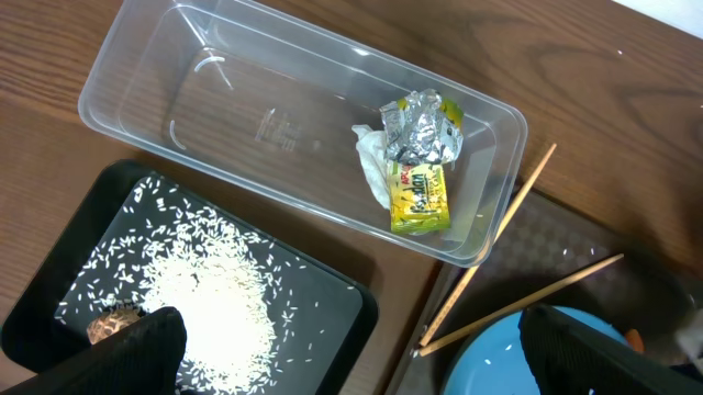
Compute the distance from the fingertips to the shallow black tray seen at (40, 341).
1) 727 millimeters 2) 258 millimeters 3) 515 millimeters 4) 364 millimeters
4
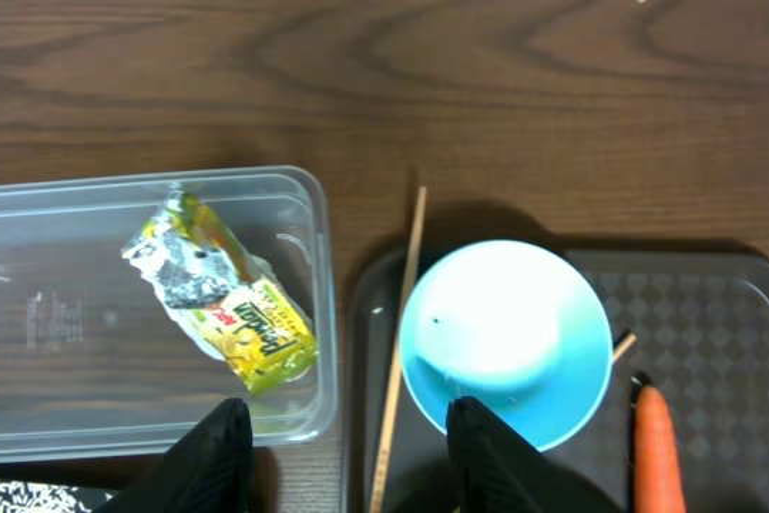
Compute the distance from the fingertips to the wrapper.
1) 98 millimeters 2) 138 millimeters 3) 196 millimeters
3
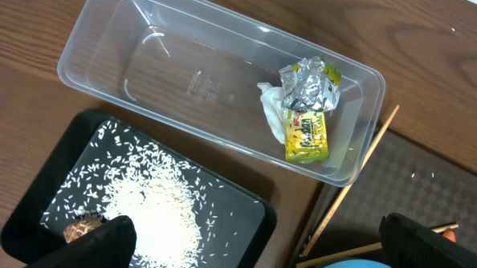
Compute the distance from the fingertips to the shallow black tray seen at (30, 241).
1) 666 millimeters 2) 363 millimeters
2
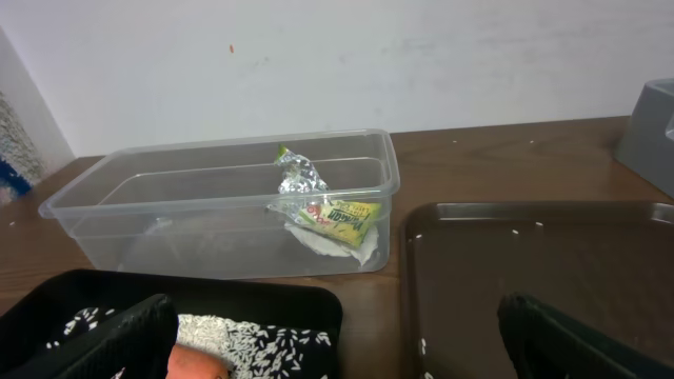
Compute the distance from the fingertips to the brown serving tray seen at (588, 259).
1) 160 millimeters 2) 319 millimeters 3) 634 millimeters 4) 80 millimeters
2
